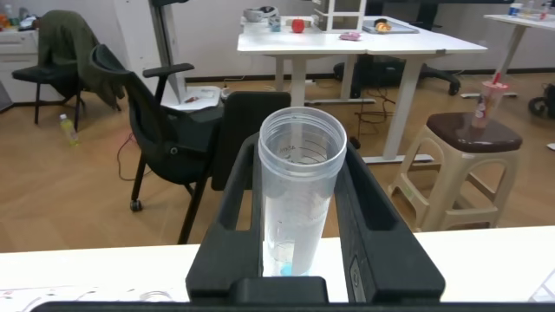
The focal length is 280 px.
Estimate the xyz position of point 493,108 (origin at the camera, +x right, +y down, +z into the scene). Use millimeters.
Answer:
(875, -182, 1095)

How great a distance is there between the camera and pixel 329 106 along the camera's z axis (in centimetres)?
244.1

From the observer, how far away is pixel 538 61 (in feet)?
10.518

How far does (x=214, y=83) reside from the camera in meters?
3.011

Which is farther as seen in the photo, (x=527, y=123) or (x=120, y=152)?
(x=527, y=123)

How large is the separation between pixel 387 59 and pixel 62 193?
9.675 ft

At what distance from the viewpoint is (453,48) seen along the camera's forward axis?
4.258ft

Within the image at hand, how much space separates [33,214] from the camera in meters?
1.376

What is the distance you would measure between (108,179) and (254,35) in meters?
1.163

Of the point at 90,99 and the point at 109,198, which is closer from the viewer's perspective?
the point at 109,198

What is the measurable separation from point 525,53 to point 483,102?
9.946ft

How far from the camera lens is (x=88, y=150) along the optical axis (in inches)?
73.40

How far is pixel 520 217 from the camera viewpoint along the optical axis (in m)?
1.356

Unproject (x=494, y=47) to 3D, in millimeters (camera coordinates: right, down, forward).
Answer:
(2414, -1170, 3009)

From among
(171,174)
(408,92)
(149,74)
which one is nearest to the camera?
(171,174)

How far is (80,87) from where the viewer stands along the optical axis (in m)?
2.108

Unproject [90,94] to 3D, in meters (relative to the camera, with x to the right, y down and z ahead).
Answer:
(-1.754, -0.578, 2.676)

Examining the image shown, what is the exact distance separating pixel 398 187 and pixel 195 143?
1069 mm

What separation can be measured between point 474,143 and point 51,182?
210.5cm

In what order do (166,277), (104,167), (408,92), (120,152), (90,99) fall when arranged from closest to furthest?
(166,277)
(408,92)
(104,167)
(120,152)
(90,99)

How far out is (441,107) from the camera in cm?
243.1

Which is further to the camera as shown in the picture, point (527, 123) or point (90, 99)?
point (90, 99)

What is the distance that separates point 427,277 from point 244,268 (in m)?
0.046
